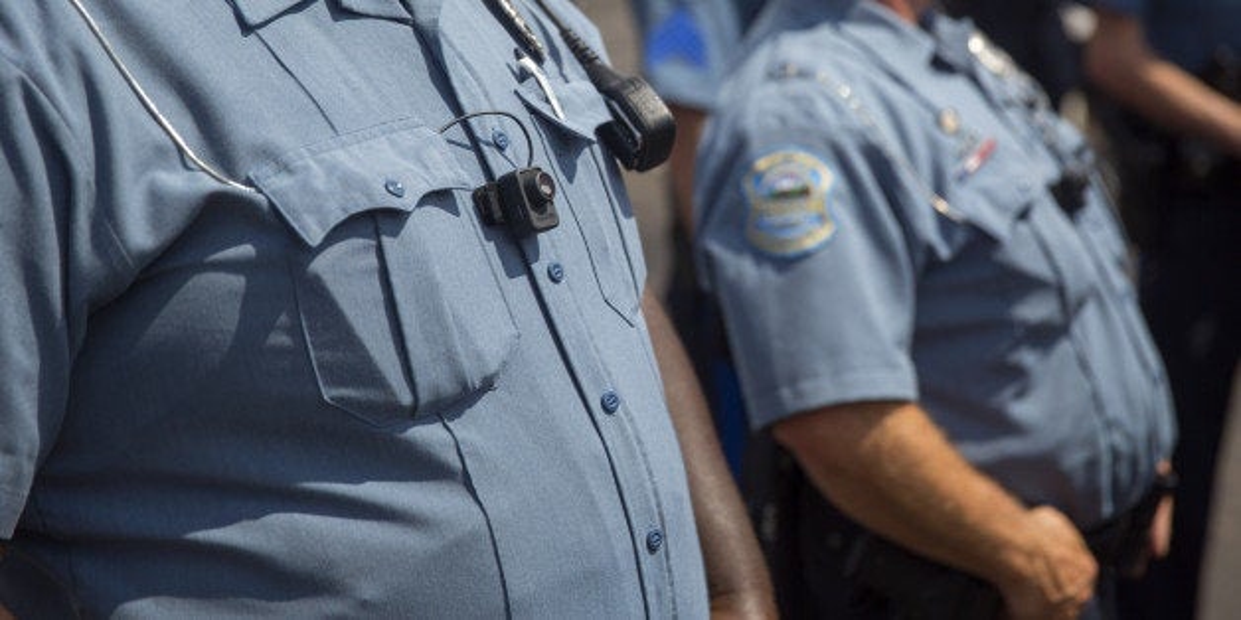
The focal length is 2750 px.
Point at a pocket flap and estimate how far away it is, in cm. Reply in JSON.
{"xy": [358, 176], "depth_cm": 165.8}
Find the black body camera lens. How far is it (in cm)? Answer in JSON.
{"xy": [520, 202], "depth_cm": 173.5}
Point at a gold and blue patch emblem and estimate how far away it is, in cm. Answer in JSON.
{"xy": [789, 204], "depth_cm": 236.6}
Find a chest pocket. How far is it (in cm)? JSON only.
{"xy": [390, 275], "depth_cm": 166.4}
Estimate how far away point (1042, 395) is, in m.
2.468
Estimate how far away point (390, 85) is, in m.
1.730
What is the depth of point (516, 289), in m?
1.740
